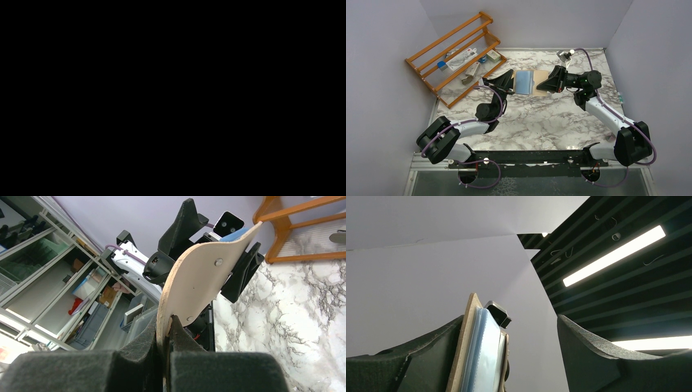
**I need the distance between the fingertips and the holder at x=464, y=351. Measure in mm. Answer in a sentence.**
The gap is 47 millimetres.

